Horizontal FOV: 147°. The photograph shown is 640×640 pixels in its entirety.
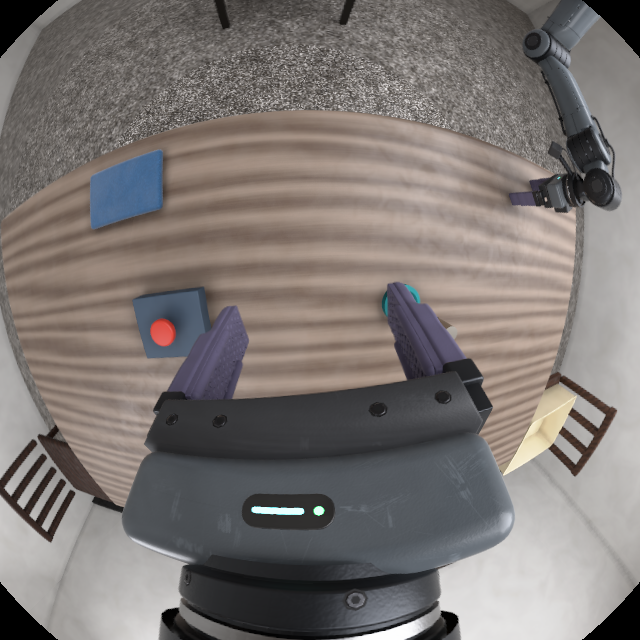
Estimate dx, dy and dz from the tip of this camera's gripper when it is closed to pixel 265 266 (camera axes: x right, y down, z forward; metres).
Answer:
(-0.083, -0.081, 0.231)

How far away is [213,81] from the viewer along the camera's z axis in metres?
0.754

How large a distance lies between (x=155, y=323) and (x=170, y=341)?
37 mm

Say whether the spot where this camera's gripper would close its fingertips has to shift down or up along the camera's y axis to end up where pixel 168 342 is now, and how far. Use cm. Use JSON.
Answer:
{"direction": "down", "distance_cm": 3.9}

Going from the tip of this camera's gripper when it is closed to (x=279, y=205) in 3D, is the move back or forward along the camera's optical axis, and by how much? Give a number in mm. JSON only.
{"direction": "forward", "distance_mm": 204}

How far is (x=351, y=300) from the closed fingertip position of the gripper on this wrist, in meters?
0.275

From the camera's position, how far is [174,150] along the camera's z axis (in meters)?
0.298

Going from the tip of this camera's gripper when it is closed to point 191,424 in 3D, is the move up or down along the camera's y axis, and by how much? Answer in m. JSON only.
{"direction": "down", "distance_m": 0.034}

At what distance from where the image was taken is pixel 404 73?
0.832 metres

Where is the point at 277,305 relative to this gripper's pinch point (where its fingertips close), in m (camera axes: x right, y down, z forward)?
(-0.066, -0.020, 0.254)

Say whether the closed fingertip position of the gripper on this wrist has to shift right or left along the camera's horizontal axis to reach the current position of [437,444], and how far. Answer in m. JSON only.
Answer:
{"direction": "right", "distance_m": 0.030}

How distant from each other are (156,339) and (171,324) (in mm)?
37

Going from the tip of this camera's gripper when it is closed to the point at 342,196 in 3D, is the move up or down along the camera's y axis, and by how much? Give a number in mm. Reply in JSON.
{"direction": "up", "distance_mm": 193}

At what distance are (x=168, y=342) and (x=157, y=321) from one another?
0.037 m

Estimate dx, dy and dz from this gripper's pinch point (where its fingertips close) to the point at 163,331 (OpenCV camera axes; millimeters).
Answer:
(-235, 22, 176)

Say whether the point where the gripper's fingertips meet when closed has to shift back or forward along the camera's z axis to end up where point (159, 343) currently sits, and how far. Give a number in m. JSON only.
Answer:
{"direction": "forward", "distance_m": 0.181}

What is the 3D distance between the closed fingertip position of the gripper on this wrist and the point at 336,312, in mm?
273

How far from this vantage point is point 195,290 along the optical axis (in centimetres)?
34.9

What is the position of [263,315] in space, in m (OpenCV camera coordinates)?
(-0.094, -0.008, 0.410)

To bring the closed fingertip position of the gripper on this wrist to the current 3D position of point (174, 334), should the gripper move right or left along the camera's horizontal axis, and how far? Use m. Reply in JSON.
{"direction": "left", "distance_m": 0.220}
